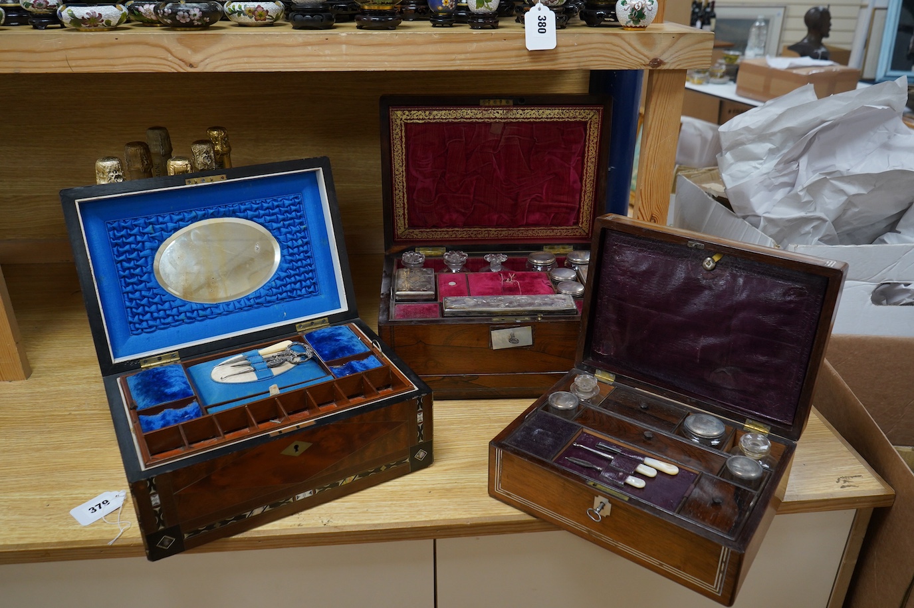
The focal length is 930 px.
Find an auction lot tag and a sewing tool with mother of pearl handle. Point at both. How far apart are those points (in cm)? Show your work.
Auction lot tag: pixel (98, 507), depth: about 93.2 cm
Sewing tool with mother of pearl handle: pixel (607, 473), depth: about 89.6 cm
Gap across the image: about 50.7 cm
Depth gap = 93.2 - 89.6 = 3.6 cm
Straight-line distance = sqrt(gap across the image^2 + depth gap^2) = sqrt(50.7^2 + 3.6^2) = 50.8 cm
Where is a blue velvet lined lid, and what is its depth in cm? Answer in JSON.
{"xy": [182, 205], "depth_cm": 102.5}
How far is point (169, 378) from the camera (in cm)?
99.4
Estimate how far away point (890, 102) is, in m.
1.232
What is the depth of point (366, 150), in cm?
140.2
